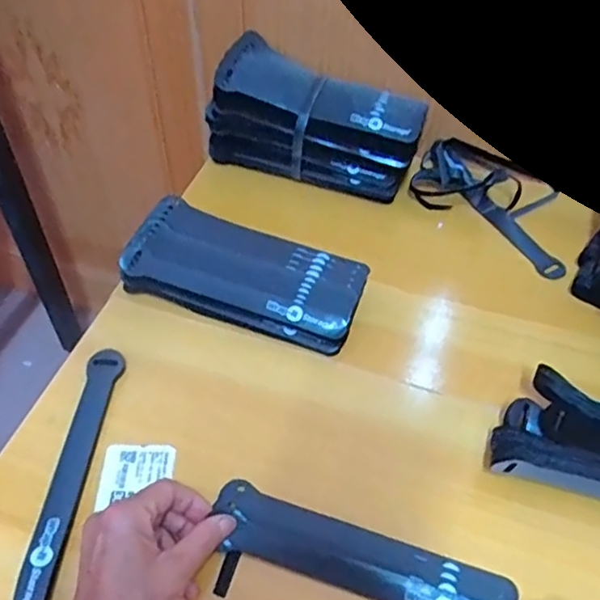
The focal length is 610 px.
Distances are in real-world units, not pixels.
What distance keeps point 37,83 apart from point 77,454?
1.791 feet

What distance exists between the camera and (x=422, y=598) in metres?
0.378

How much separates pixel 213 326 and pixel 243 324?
1.03 inches

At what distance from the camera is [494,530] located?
1.353 feet

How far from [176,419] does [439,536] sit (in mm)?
205

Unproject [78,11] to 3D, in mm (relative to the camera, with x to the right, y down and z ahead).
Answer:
(-264, -345, 725)

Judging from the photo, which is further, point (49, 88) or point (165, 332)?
point (49, 88)

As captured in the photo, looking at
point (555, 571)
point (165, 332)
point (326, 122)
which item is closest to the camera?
point (555, 571)

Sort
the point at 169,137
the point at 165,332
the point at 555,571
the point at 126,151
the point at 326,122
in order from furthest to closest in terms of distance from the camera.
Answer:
the point at 126,151
the point at 169,137
the point at 326,122
the point at 165,332
the point at 555,571

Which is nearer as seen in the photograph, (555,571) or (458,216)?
(555,571)

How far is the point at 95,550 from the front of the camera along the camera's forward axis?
33.9cm

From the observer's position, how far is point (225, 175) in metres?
0.660

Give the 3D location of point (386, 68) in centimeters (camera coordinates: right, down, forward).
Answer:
(8.7, -23.2, 60.9)

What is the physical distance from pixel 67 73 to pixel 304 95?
0.358 metres

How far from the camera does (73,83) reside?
79.2cm

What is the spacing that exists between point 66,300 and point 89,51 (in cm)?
42.5

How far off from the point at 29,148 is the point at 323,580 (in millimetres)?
717

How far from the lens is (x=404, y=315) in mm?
550

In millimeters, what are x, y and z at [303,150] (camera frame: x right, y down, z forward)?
(4, -149, 604)

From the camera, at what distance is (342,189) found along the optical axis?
628 millimetres

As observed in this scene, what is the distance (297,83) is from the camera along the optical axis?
61.0 centimetres

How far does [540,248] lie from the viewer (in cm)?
58.9

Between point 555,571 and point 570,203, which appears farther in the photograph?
point 570,203
